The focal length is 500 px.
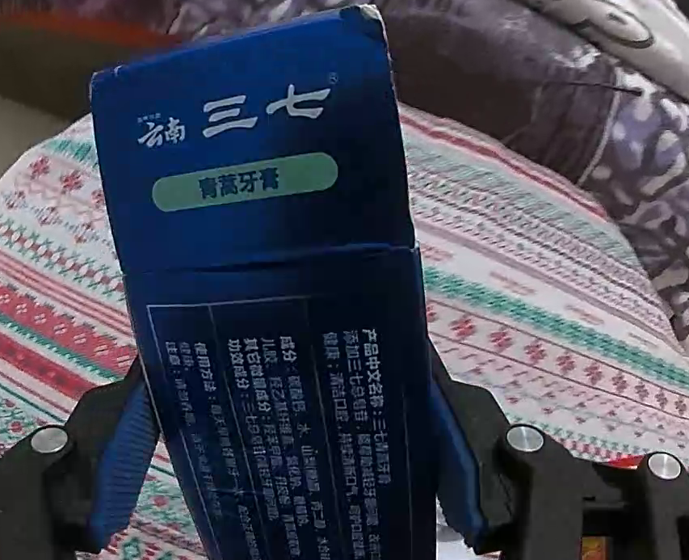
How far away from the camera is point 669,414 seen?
34.0 centimetres

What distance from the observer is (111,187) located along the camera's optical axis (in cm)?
8.5

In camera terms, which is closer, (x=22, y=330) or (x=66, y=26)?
(x=22, y=330)

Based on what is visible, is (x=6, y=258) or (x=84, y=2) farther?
(x=84, y=2)

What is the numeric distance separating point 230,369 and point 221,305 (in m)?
0.013

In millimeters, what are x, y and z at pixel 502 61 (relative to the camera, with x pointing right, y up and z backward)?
(154, 200, -422)

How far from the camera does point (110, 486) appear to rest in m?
0.071

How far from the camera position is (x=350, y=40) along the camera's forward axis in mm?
74

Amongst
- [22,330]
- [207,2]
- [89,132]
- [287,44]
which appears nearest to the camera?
[287,44]

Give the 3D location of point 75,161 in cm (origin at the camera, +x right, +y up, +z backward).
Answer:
(-19.2, 8.2, -31.1)

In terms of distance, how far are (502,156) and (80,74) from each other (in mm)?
558

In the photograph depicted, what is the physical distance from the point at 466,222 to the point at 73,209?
286mm

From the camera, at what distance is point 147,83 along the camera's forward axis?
79 millimetres

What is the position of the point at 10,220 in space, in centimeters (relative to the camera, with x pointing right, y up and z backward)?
(-22.2, 3.5, -27.7)

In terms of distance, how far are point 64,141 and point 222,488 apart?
0.321 m

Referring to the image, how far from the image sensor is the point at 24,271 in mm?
265

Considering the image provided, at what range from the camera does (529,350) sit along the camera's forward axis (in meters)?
0.328

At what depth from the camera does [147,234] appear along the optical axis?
0.086 m

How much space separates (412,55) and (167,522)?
1.383 ft

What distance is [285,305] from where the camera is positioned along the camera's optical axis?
87mm

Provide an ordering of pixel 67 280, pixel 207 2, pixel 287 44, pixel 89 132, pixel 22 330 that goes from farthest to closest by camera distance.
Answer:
pixel 207 2
pixel 89 132
pixel 67 280
pixel 22 330
pixel 287 44

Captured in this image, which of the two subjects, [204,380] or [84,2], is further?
[84,2]
